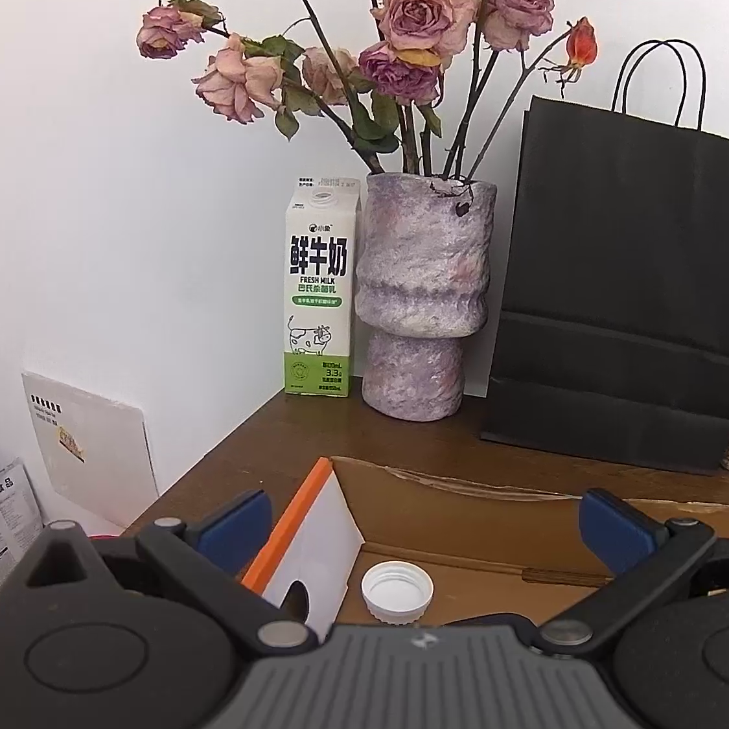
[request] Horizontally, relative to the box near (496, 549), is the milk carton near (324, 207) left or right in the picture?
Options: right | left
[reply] left
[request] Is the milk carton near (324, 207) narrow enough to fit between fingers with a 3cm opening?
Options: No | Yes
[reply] No
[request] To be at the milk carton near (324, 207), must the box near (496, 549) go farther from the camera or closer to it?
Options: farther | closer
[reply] farther
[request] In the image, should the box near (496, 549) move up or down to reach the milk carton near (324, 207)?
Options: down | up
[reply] up
